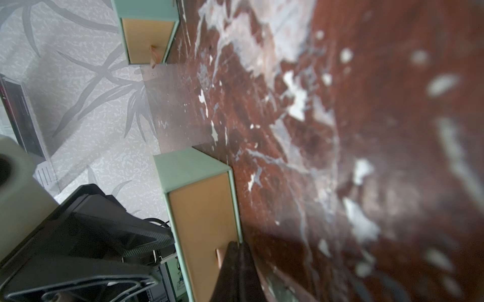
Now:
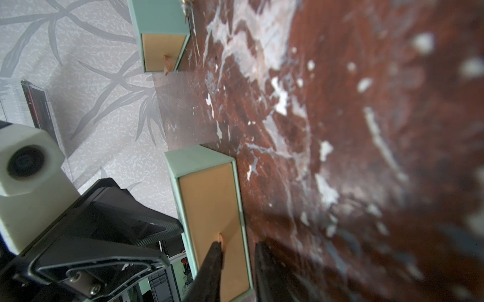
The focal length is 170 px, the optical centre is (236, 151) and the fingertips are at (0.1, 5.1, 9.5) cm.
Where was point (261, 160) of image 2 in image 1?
[266, 171]
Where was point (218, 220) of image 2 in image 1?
[215, 235]
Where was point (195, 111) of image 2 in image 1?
[186, 108]
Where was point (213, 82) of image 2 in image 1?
[207, 77]
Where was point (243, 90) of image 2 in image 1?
[245, 87]
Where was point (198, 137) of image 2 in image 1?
[191, 137]
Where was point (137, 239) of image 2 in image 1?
[125, 250]
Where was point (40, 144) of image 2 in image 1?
[5, 153]
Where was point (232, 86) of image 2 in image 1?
[230, 81]
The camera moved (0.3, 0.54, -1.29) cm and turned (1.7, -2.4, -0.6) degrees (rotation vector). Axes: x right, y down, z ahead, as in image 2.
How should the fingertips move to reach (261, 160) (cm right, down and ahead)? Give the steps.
Match in image 1: (266, 171)
Lens distortion: small
Corrected for the turn = (266, 171) rotated by (-1.7, 2.4, 0.6) degrees = (273, 177)
Parallax in y = 177 - 160 = 17 px
Pixels from centre = 177 - 151 = 26 px
Depth = (focal length × move down - pixels from centre × move ahead) / parallax = (170 × 0.54 - 26 × (-1.29)) / 17 = (91.8 - (-33.54)) / 17 = 125.34 / 17 = 7.4 cm
Right of the camera = (x - centre x) × depth / focal length = (261 - 236) × 7.4 / 170 = 1.1 cm
Down from the camera = (y - centre y) × depth / focal length = (160 - 151) × 7.4 / 170 = 0.4 cm
From the fingertips = (right, down, depth) - fingertips = (1.1, 0.4, 7.4) - (0.1, 5.1, 9.5) = (1.0, -4.7, -2.1) cm
Between the fingers? no
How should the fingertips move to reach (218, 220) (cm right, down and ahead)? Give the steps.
Match in image 1: (215, 235)
Lens distortion: small
Corrected for the turn = (215, 235) rotated by (-1.7, 2.4, 0.6) degrees = (221, 241)
Parallax in y = 241 - 220 = 21 px
Pixels from centre = 241 - 151 = 90 px
Depth = (focal length × move down - pixels from centre × move ahead) / parallax = (170 × 0.54 - 90 × (-1.29)) / 21 = (91.8 - (-116.1)) / 21 = 207.9 / 21 = 9.9 cm
Right of the camera ≈ -1.1 cm
Down from the camera ≈ 3.7 cm
From the fingertips = (right, down, depth) - fingertips = (-1.1, 3.7, 9.9) - (0.1, 5.1, 9.5) = (-1.2, -1.4, 0.4) cm
Between the fingers? maybe
